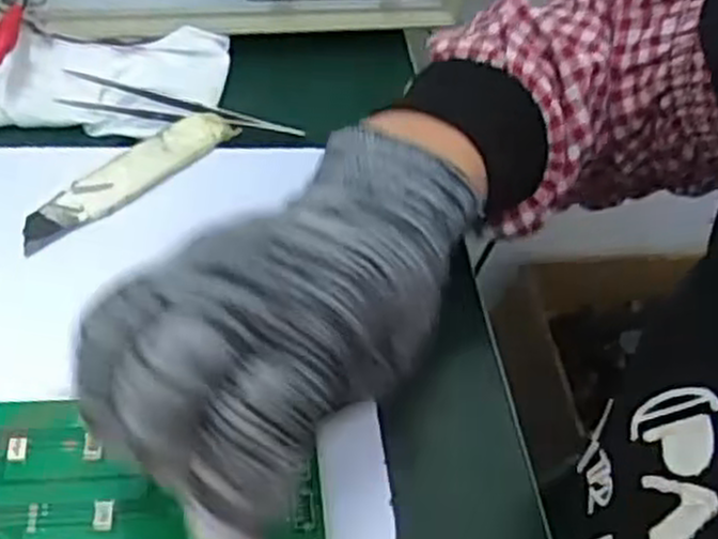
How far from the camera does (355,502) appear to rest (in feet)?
1.03

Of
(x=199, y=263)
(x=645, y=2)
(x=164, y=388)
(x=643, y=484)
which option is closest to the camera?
(x=164, y=388)

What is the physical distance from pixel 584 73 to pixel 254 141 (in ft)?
0.51

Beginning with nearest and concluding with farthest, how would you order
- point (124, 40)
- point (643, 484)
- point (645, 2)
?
point (643, 484), point (645, 2), point (124, 40)

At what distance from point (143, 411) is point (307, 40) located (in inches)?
11.91

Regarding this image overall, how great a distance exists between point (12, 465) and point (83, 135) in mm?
180

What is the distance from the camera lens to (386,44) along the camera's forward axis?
0.47 meters

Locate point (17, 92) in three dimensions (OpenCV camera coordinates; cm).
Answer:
(-17.0, -8.8, 41.5)

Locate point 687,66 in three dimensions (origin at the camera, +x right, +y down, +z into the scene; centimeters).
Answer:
(12.7, -7.9, 33.6)

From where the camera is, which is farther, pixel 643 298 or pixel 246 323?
pixel 643 298

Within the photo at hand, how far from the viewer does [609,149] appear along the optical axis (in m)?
0.38

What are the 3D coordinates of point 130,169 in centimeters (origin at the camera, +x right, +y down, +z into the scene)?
(-10.4, -4.5, 38.1)

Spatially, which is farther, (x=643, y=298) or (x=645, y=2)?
(x=643, y=298)

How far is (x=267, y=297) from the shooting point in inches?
8.60

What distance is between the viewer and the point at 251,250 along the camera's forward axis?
227mm

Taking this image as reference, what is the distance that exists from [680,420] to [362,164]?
130 millimetres

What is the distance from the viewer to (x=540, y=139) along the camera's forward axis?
339 mm

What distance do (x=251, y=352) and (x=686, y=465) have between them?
0.14 meters

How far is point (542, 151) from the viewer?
341 millimetres

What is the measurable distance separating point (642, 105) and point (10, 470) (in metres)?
0.29

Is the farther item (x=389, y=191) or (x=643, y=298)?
(x=643, y=298)

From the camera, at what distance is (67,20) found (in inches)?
17.13

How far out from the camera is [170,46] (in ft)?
1.46
